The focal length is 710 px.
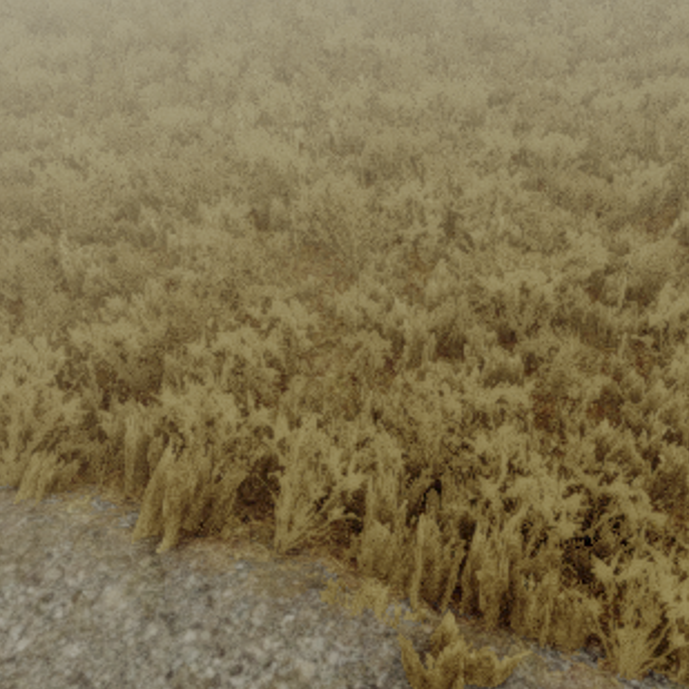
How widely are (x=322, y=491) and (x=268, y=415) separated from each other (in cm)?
58

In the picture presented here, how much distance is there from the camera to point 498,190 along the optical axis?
635cm

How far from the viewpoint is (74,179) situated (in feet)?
22.4

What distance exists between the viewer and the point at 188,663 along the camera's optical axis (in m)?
3.23

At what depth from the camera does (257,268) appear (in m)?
5.78

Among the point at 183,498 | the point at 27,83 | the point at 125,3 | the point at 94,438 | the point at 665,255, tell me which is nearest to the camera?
the point at 183,498

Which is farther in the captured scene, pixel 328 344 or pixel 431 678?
pixel 328 344

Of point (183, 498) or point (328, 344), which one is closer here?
point (183, 498)

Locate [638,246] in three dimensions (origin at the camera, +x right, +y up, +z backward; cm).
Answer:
(252, 83, -581)

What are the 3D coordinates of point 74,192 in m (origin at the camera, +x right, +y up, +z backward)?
(-2.32, 1.34, -6.55)

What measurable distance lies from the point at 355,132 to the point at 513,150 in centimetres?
176

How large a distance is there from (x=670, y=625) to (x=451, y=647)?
1035mm

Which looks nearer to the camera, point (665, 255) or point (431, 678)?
point (431, 678)

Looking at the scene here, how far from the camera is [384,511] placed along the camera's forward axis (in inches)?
158

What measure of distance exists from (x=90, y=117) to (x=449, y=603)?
6647 millimetres

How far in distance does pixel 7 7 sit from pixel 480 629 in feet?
40.0

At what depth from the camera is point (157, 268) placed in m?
6.08

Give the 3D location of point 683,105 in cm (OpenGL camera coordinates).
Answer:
(378, 264, -749)

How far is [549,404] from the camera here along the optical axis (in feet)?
16.4

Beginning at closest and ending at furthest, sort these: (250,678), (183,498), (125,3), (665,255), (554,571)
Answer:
1. (250,678)
2. (554,571)
3. (183,498)
4. (665,255)
5. (125,3)

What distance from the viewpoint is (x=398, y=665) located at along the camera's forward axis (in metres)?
3.15

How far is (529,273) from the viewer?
5.04 metres

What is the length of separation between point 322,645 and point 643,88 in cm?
759
